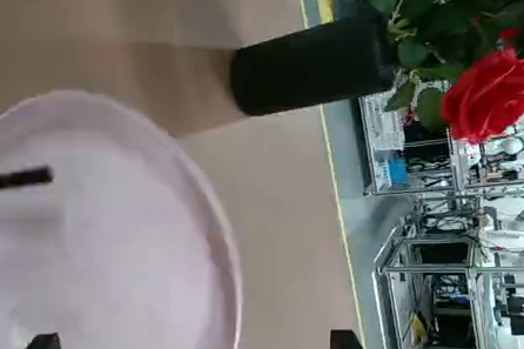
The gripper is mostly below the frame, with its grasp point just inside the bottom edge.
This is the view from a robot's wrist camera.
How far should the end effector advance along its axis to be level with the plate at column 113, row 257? Still 0.088 m.
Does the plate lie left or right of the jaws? From what I can see, left.
